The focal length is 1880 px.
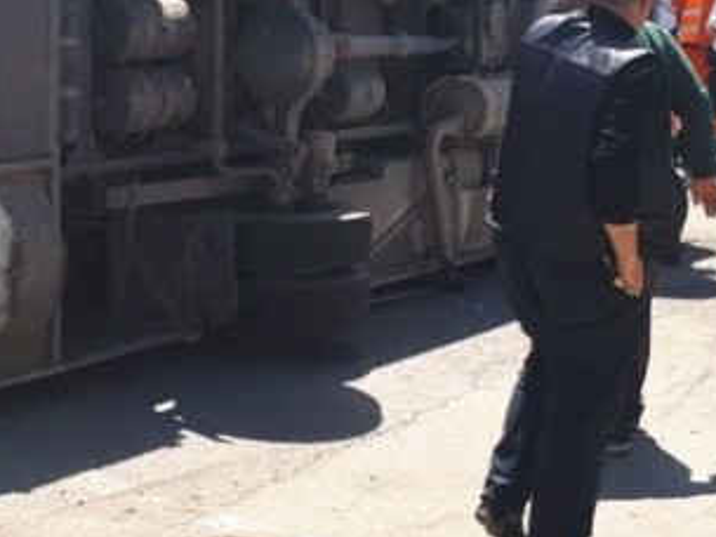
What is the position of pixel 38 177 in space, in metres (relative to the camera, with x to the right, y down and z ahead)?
(-1.15, -0.33, 6.75)

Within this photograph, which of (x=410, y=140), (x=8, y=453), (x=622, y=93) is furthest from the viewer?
(x=410, y=140)

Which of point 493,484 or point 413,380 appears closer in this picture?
point 493,484

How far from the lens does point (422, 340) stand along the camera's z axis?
852 cm

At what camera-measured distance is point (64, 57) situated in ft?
23.1

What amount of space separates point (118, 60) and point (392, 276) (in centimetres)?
232

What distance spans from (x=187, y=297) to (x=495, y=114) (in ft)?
6.88

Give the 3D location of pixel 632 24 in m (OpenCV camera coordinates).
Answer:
(0.77, -0.68, 5.25)

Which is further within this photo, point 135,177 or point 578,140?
point 135,177

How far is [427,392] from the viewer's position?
7.66 metres

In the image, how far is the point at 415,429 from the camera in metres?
7.12

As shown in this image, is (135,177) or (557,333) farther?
(135,177)

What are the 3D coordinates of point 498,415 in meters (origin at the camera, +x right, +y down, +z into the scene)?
(0.54, 0.56, 7.34)

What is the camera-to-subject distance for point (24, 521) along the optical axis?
230 inches

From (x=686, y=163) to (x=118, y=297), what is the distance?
8.02 ft

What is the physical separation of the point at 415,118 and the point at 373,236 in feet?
3.02

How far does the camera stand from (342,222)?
25.3ft

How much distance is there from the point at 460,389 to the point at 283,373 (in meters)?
0.73

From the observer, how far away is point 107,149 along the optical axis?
752 cm

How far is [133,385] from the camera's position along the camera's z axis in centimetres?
748

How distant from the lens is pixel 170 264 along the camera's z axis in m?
7.64

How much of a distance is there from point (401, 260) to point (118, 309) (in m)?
1.94

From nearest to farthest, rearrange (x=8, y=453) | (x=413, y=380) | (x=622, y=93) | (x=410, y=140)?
(x=622, y=93) → (x=8, y=453) → (x=413, y=380) → (x=410, y=140)
